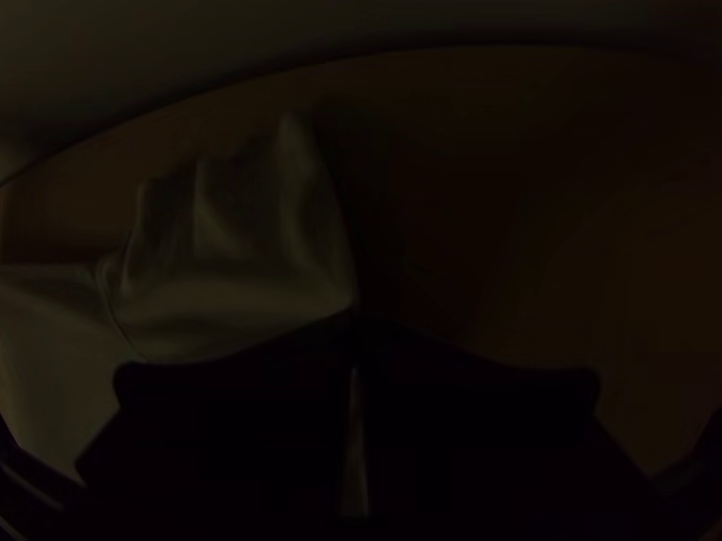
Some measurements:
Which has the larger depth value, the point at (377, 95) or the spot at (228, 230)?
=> The point at (377, 95).
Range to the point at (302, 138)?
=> Around 16.7 centimetres.
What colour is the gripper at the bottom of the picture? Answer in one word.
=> Black
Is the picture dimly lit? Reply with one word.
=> Yes
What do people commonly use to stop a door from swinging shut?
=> A doorstop
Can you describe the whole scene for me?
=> This is a very dark view from a gripper camera, with the gripper's black shape across the bottom. A pale, wrinkled piece of fabric lies on the left over a brownish surface. The surface has a curved-looking far edge, with a dim greyish area beyond it.
